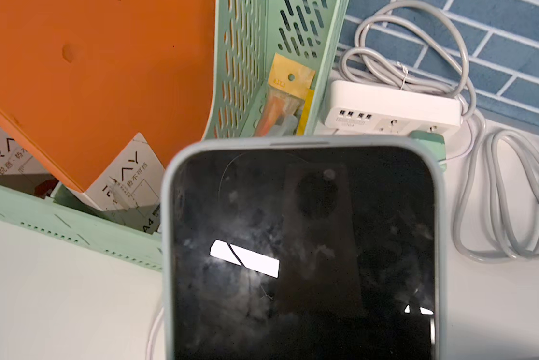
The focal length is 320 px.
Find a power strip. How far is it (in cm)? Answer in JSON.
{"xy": [365, 108], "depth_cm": 36.6}
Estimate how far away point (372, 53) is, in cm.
41.5
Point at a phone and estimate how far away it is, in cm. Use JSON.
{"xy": [304, 236], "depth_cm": 8.1}
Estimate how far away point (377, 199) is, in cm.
8.0
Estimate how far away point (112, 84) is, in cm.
22.2
